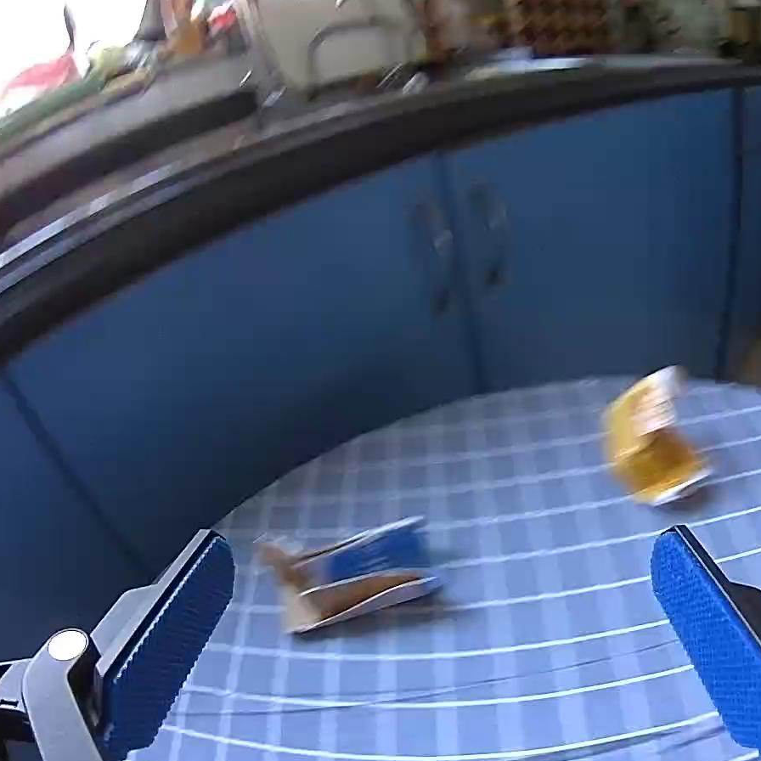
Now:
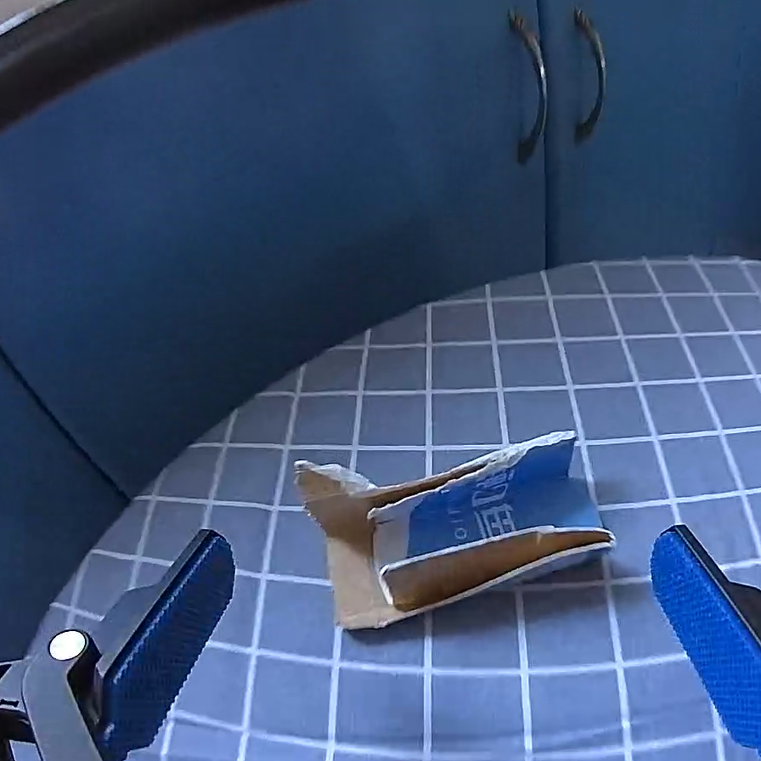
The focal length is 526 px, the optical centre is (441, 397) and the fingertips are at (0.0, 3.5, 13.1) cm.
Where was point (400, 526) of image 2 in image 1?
[319, 574]
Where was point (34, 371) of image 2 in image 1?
[92, 487]
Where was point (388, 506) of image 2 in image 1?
[309, 562]
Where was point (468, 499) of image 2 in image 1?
[358, 561]
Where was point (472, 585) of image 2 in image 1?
[353, 605]
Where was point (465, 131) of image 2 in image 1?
[390, 298]
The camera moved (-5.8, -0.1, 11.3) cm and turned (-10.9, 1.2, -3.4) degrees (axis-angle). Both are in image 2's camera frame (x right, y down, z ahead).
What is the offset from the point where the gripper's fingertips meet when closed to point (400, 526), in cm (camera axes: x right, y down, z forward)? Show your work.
Same point in image 1: (319, 574)
Lens distortion: too large to triangulate
Depth ≈ 14.6 cm
Right of the camera = (x - centre x) * depth / focal length = (400 - 441) * 14.6 / 526 = -1.1 cm
Down from the camera = (y - centre y) * depth / focal length = (526 - 397) * 14.6 / 526 = 3.6 cm
From the fingertips = (right, down, depth) - fingertips = (-1.1, 3.6, 14.6) - (0.0, 3.5, 13.1) = (-1.1, 0.1, 1.5) cm
If I closed now, would that point be between the fingertips? maybe
